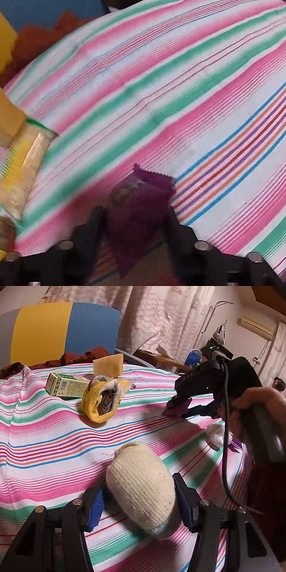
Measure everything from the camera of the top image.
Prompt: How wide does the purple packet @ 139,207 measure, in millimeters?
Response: approx. 33 mm

